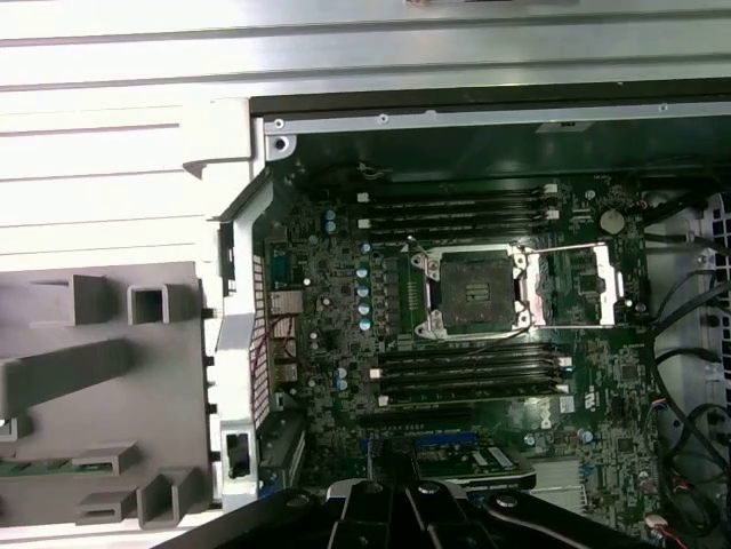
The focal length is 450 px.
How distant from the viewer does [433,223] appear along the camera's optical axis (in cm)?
36.4

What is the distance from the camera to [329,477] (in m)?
0.35

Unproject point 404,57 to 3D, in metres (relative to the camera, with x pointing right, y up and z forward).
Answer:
(0.035, 0.191, 0.387)

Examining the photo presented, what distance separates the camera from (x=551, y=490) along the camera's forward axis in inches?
14.01

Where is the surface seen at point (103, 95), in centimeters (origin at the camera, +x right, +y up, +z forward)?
(-22.2, 15.8, 38.2)

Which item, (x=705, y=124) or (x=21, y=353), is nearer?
(x=705, y=124)

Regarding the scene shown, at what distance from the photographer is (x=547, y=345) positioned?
0.36 metres

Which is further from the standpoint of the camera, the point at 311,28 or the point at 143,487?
the point at 311,28

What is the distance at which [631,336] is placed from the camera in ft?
1.20

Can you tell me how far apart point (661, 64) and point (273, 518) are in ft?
1.53

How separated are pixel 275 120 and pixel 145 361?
0.829 feet

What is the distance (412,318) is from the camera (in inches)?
14.27

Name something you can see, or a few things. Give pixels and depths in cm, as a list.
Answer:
- socket [474, 291]: 36.3 cm

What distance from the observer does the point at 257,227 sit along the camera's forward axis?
0.766 ft

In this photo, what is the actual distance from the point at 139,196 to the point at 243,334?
23.2 centimetres

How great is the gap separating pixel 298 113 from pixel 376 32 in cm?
22.3

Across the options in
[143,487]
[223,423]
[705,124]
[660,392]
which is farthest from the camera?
[660,392]

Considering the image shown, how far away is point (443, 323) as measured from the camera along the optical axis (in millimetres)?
359
